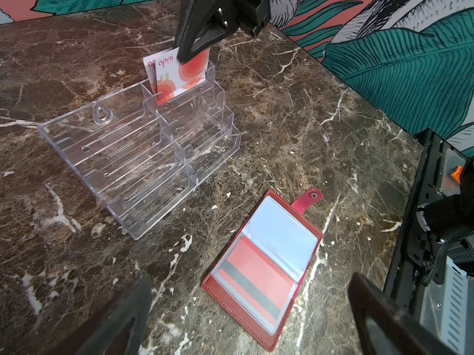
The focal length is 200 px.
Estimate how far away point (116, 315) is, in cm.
7.1
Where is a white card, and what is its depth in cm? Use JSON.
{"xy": [180, 73], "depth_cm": 25.0}
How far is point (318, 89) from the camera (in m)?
0.50
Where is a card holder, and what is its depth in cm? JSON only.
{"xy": [237, 306], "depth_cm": 23.0}
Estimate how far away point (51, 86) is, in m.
0.30
